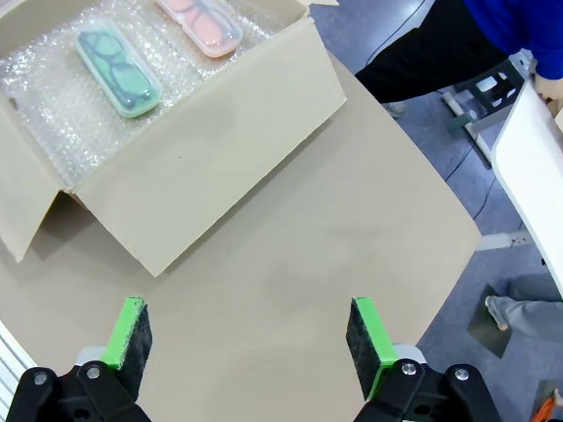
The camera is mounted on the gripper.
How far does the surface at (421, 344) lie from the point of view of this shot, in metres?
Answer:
1.46 m
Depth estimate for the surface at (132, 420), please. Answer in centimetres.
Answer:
7 cm
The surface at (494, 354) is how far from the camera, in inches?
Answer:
63 in
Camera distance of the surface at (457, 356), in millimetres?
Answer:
1519 mm
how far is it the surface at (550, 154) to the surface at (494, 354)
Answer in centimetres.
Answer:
137 cm
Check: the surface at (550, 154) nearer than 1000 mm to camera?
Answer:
Yes
